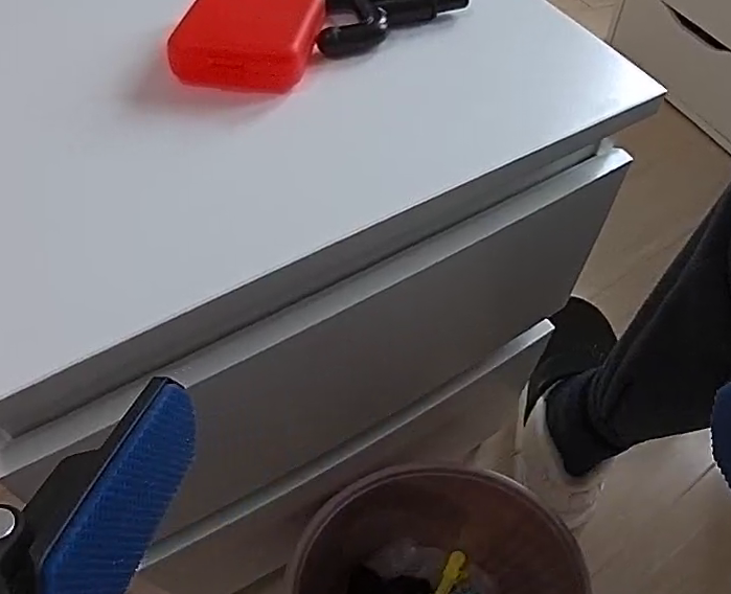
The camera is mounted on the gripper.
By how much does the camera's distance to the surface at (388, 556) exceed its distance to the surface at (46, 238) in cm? ~35 cm
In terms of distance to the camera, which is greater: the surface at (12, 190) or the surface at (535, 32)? the surface at (535, 32)
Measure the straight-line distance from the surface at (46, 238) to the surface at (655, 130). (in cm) ~102 cm
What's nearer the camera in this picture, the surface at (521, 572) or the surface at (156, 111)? the surface at (156, 111)
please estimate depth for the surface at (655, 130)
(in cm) ~99 cm
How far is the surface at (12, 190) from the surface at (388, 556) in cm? ~46 cm
